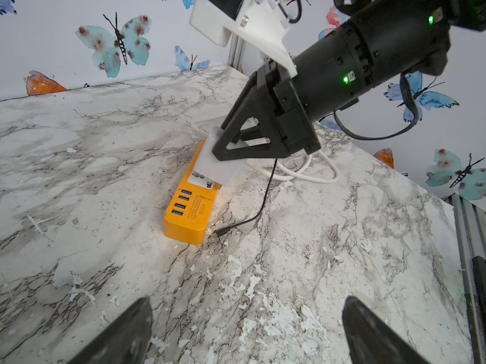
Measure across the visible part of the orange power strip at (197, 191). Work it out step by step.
Physical span ≈ 4.6 cm
Edges: (178, 186), (215, 197)
Span in pixels = sqrt((215 - 178)^2 + (197 - 186)^2) = 39 px
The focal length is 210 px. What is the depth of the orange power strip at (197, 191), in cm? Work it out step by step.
Depth = focal length * physical span / span in pixels = 210 * 4.6 / 39 = 24.8 cm
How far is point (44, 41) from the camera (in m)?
0.346
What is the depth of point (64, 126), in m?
0.319
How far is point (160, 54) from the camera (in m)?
0.513
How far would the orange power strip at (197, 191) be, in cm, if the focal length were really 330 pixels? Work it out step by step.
Depth = focal length * physical span / span in pixels = 330 * 4.6 / 39 = 38.9 cm
